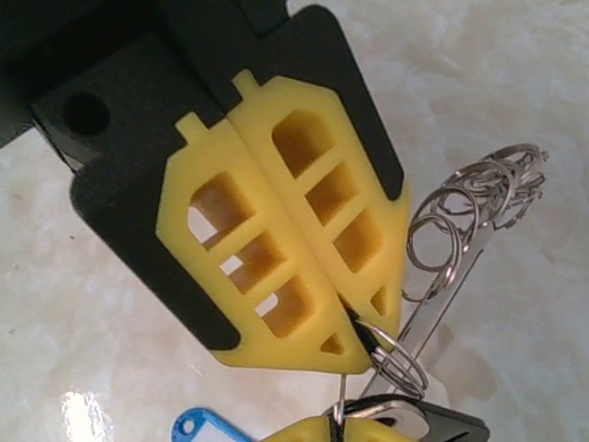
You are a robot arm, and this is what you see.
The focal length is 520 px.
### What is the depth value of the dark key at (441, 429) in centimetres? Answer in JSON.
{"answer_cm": 11.0}

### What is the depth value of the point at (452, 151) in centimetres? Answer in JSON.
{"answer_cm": 29.0}

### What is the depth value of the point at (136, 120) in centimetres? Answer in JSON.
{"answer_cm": 7.8}

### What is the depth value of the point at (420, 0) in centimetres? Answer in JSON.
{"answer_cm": 35.2}

